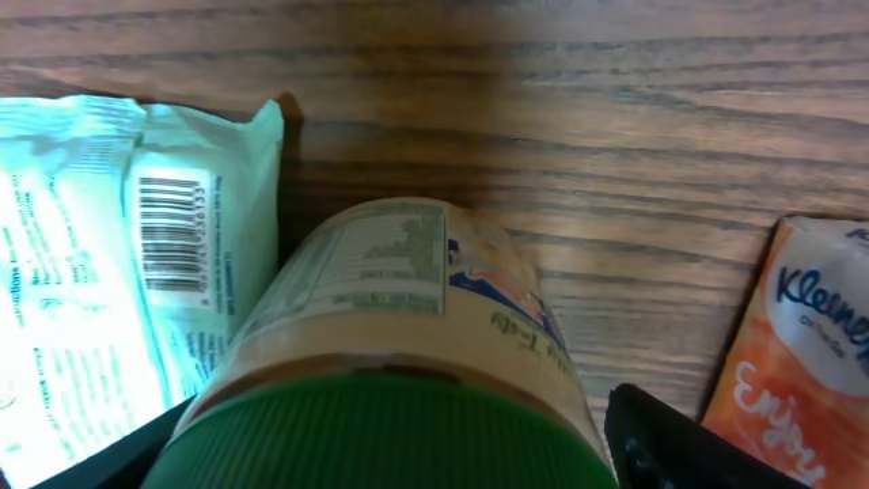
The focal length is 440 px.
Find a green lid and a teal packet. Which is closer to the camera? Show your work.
Green lid: at (372, 428), depth ≈ 4.6 cm
Teal packet: at (140, 182), depth ≈ 8.7 cm
Depths: 4.6 < 8.7
Answer: green lid
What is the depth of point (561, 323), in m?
0.119
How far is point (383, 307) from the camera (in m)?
0.061
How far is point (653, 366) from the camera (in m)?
0.124
